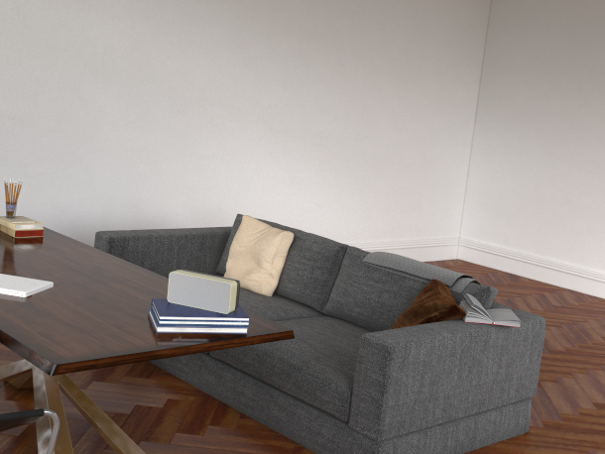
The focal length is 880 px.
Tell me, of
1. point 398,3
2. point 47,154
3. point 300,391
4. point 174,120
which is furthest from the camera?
point 398,3

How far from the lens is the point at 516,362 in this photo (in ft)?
14.8

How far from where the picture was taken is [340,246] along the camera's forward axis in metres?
5.40

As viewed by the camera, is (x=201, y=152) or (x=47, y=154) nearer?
(x=47, y=154)

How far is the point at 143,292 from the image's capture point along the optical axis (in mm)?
3859

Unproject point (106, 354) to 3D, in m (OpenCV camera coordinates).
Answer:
(-0.66, 0.43, 3.00)

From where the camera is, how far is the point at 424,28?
28.6ft

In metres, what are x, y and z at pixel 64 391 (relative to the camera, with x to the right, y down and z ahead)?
(-1.05, 0.73, 3.94)

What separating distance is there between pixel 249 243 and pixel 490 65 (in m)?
4.71

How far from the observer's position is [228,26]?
23.6 ft

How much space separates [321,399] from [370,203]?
472 centimetres

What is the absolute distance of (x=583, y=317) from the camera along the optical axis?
24.6 feet

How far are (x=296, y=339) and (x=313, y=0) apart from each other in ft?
13.2

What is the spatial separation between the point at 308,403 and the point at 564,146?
17.7 feet

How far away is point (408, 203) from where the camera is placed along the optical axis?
906cm

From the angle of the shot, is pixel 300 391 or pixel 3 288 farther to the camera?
pixel 300 391

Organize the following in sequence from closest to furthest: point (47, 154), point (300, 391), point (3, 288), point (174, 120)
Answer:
point (3, 288) < point (300, 391) < point (47, 154) < point (174, 120)

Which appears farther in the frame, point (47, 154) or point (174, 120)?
point (174, 120)

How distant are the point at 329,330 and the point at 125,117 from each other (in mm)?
2763

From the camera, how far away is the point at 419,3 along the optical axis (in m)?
8.61

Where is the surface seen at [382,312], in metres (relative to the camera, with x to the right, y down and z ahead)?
(0.45, 0.49, 4.96)

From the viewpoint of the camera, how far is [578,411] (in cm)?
510

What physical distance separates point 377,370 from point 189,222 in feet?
12.3
